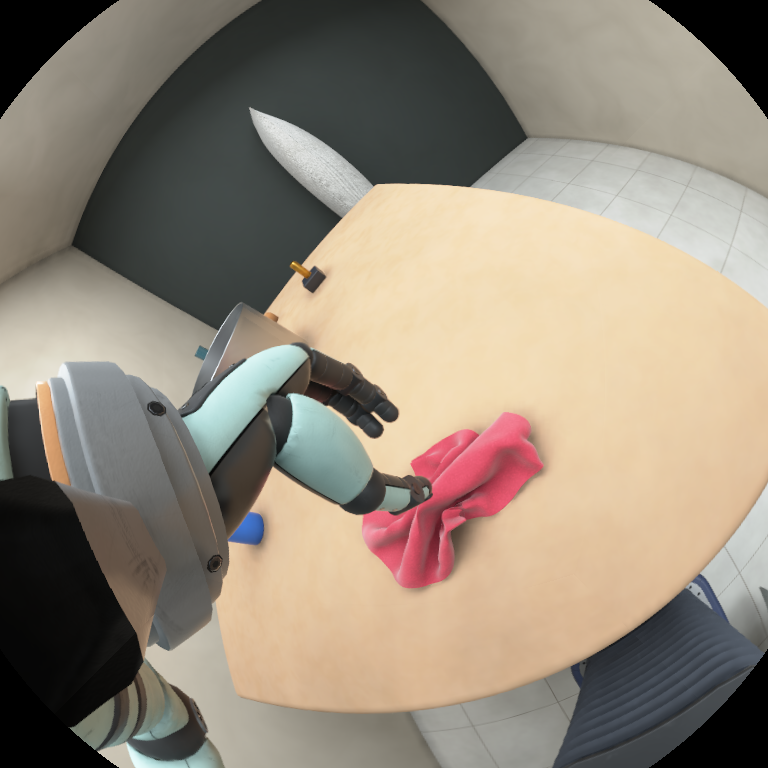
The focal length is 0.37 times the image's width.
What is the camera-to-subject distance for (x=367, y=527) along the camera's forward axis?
0.940 feet

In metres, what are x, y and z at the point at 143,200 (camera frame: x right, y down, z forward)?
(-1.588, -1.212, 1.079)

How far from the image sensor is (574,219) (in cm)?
26.4

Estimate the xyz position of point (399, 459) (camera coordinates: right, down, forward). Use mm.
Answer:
(18, 86, 312)

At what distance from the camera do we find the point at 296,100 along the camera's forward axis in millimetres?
1077

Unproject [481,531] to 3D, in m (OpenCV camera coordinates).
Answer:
(0.087, 0.131, 0.216)

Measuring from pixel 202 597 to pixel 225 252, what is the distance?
6.895ft

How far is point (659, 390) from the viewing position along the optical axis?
152 millimetres

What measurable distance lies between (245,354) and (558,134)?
9.005 feet

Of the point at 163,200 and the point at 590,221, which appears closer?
the point at 590,221

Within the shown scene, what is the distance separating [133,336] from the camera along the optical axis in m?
1.138

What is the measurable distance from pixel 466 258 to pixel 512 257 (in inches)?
3.02

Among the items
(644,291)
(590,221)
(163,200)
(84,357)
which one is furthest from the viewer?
(163,200)

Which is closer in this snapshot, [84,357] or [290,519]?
[290,519]

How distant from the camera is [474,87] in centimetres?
124.7

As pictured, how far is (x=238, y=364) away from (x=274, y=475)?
46.6 centimetres

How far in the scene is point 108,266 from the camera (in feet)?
3.919

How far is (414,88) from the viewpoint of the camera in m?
1.203

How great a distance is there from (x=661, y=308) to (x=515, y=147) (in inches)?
106.10

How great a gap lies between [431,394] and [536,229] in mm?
270

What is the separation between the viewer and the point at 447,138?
5.036 ft

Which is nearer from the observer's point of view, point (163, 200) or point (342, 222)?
point (342, 222)

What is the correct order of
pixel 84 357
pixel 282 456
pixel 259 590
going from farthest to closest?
pixel 84 357, pixel 259 590, pixel 282 456
